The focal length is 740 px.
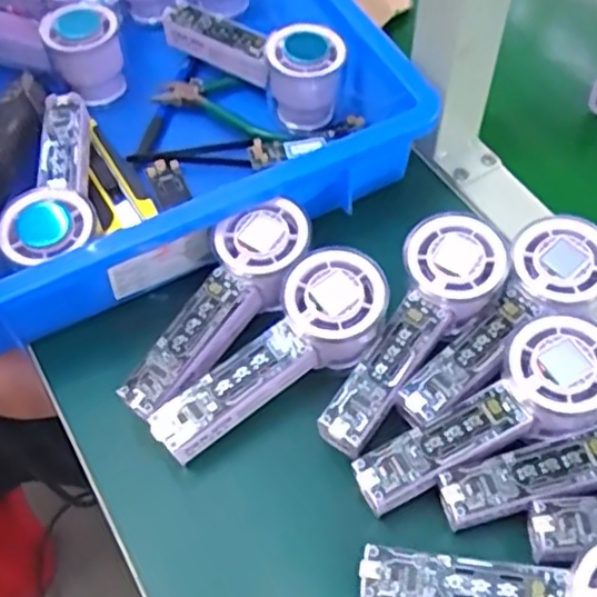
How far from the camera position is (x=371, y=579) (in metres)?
0.349

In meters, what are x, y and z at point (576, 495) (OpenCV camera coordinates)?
(0.137, 0.097, 0.367)

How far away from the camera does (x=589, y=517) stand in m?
0.361

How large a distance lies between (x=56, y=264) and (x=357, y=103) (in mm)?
258

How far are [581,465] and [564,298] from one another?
0.092m

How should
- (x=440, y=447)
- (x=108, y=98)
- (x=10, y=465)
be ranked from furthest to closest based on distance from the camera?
(x=10, y=465), (x=108, y=98), (x=440, y=447)

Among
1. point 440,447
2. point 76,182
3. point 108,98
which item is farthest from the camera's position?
point 108,98

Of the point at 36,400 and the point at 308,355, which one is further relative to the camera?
the point at 36,400

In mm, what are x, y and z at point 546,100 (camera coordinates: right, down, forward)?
(289, -231, 858)

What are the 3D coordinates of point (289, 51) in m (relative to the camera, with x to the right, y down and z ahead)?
(-0.006, -0.173, 0.517)

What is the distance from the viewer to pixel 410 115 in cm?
45.5

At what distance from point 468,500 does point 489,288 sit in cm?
11.7

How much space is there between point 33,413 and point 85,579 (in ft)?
1.971

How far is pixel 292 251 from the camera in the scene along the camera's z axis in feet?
1.414

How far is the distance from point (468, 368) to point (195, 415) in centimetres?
15.0

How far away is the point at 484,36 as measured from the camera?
459 mm

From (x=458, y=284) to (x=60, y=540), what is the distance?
0.925m

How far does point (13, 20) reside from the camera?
572 mm

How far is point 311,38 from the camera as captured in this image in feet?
1.681

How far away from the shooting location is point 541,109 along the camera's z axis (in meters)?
0.845

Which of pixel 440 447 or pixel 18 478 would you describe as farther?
pixel 18 478

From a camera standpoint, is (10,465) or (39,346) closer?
(39,346)

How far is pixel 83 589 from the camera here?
1121 millimetres
